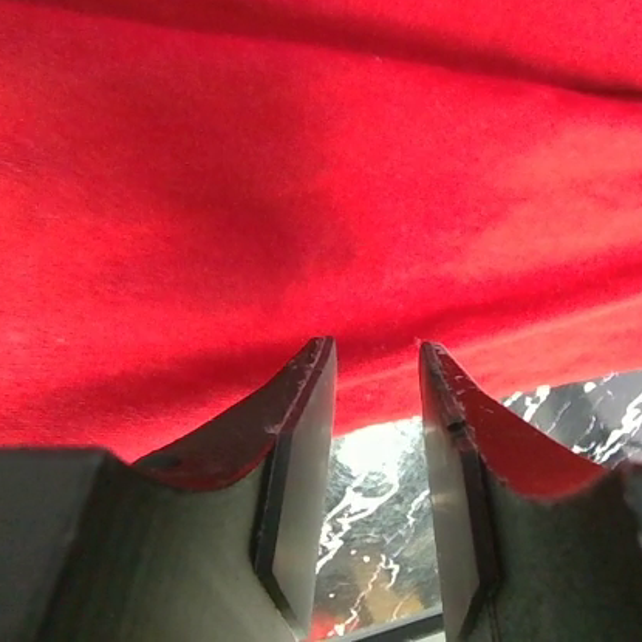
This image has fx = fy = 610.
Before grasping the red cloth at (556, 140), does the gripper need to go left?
no
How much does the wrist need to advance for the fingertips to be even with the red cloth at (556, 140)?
Close to 0.04m.
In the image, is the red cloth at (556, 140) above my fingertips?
Yes.
